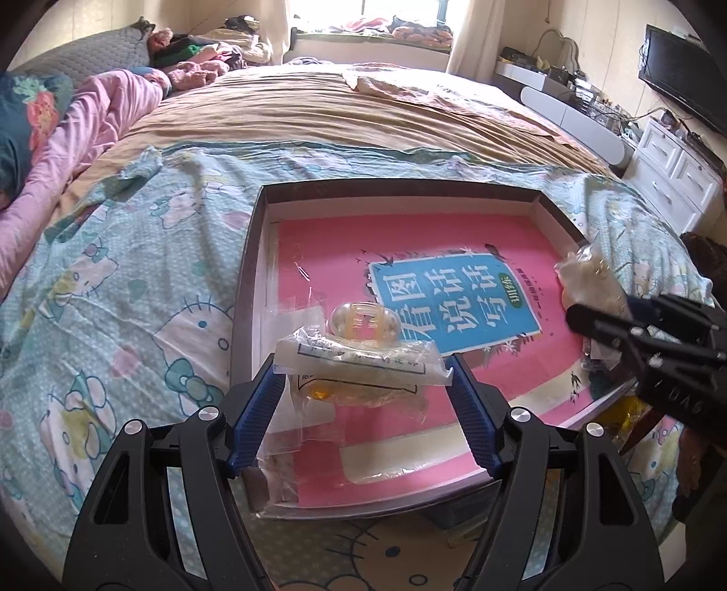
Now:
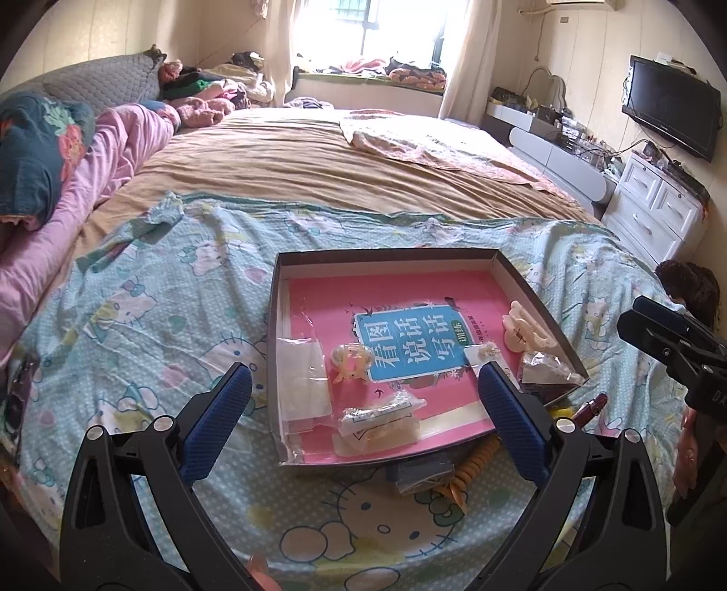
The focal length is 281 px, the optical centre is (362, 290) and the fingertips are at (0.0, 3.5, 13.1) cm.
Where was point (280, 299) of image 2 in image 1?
[264, 245]
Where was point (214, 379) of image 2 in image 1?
[171, 363]
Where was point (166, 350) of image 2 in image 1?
[122, 325]
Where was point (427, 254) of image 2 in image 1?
[457, 189]
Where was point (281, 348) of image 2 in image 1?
[262, 313]
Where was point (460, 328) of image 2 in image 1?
[510, 284]
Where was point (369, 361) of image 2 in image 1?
[392, 331]
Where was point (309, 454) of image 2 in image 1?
[305, 482]
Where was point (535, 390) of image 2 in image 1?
[600, 368]
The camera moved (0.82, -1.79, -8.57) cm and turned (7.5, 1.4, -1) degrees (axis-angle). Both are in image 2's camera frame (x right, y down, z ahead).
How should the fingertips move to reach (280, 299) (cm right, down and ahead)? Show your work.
Match in image 1: (264, 245)
Lens distortion: small
With the camera's turn undone = (264, 245) rotated by (-7.5, -1.4, 1) degrees = (258, 280)
Shift in x = 258 − 280 = -22 px
Pixels from centre = 258 − 362 = -104 px
Depth = (focal length × move right − pixels from centre × move ahead) / shift = (281 × 0.82 − (-104) × (-8.57)) / (-22) = (230.42 − 891.28) / (-22) = -660.86 / (-22) = 30.0 cm
Right of the camera ≈ -9.1 cm
Down from the camera ≈ 1.0 cm
From the fingertips = (right, down, depth) − fingertips = (-9.1, 1.0, 30.0) − (0.0, 3.5, 13.1) = (-9.1, -2.5, 16.9) cm
Would closing now pinch that exact spot? no
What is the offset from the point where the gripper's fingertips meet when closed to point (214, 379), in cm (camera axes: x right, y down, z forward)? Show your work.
Match in image 1: (171, 363)
Lens distortion: too large to triangulate
Depth ≈ 21.8 cm
Right of the camera ≈ -13.3 cm
Down from the camera ≈ 8.0 cm
From the fingertips = (right, down, depth) − fingertips = (-13.3, 8.0, 21.8) − (0.0, 3.5, 13.1) = (-13.3, 4.5, 8.7) cm
Would closing now pinch that exact spot? no
